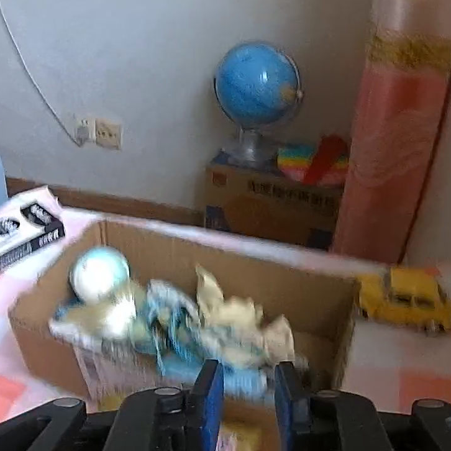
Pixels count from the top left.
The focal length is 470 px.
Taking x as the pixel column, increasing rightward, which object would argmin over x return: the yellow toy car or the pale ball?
the pale ball
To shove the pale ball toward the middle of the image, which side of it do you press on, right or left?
left
